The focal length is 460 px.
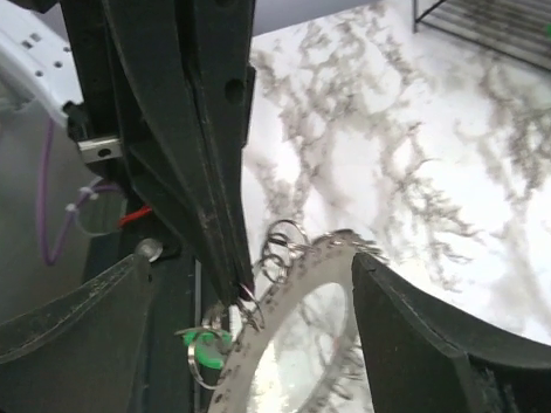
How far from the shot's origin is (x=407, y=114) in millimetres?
510

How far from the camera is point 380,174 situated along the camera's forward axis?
1.551 feet

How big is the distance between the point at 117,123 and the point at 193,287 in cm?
27.4

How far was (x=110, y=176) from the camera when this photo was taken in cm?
45.1

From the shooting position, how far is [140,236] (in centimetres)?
49.9

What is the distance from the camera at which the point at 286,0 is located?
26.01 inches

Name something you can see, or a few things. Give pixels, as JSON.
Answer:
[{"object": "green key", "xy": [200, 345]}]

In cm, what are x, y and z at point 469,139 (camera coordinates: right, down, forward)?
(19.8, -6.8, 47.0)

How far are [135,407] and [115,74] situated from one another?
0.327 meters

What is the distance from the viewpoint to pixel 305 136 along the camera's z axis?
0.531 meters

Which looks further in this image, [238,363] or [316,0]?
[316,0]

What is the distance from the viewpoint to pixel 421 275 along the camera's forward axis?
40.0 cm

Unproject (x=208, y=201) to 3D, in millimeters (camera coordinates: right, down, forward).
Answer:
(-24, -2, 168)

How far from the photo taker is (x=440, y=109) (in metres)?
0.502

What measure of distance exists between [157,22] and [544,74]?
48.4 cm

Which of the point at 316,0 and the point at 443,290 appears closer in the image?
the point at 443,290

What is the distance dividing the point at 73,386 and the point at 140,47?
0.340 feet

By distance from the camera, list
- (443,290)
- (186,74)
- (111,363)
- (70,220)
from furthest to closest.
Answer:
(70,220), (443,290), (186,74), (111,363)
